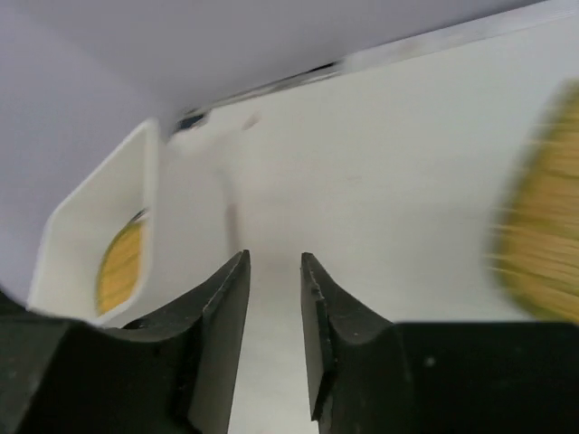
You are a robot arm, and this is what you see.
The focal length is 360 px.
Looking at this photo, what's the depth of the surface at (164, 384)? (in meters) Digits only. 0.055
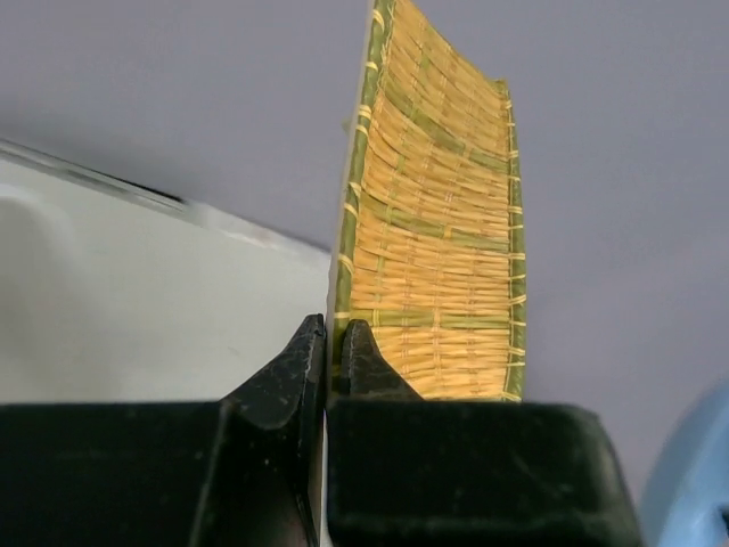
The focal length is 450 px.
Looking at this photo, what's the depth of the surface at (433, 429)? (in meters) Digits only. 0.034
